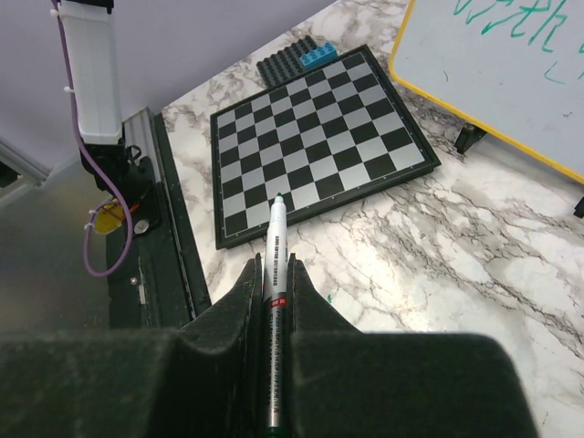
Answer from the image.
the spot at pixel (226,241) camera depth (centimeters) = 50.2
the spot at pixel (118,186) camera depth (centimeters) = 60.5
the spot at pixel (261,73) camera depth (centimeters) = 73.3
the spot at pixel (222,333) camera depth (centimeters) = 7.9
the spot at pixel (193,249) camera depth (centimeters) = 55.3
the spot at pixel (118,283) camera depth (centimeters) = 56.2
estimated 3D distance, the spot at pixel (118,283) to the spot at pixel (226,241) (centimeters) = 20.5
